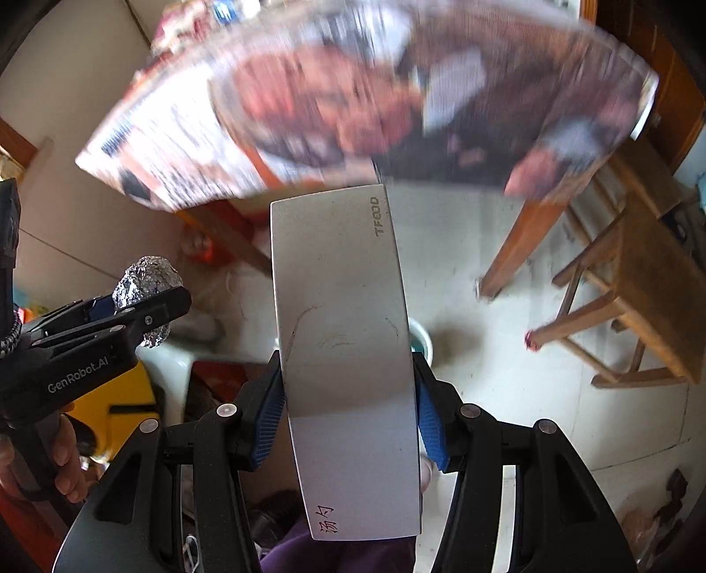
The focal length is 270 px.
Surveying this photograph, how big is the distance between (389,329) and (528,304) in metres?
0.782

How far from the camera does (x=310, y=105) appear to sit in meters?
0.198

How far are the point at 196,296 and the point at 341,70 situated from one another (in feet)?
3.408

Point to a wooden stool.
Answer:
(636, 287)

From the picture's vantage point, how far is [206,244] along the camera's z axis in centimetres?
83.9

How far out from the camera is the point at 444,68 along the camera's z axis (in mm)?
138

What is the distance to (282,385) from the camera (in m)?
0.104

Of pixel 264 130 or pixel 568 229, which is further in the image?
pixel 568 229

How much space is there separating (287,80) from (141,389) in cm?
54.0

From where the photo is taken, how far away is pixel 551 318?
0.643 m

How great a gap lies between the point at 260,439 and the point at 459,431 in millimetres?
61

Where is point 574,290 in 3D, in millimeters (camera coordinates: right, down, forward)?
(550, -2, 482)

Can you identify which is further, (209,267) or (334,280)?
(209,267)

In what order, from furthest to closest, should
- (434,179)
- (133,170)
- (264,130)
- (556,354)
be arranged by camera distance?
(556,354) → (133,170) → (434,179) → (264,130)

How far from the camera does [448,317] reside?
0.733 meters

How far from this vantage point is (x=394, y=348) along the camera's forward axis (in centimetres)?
10.0

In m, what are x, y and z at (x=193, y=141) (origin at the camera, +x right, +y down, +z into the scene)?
(-0.180, -0.178, 0.249)

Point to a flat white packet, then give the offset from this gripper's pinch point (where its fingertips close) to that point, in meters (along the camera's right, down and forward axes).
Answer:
[349, 353], offset (0.000, -0.013, -0.028)

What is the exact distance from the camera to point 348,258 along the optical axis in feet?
0.346

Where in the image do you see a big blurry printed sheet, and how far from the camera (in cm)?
[353, 102], 18.9 cm
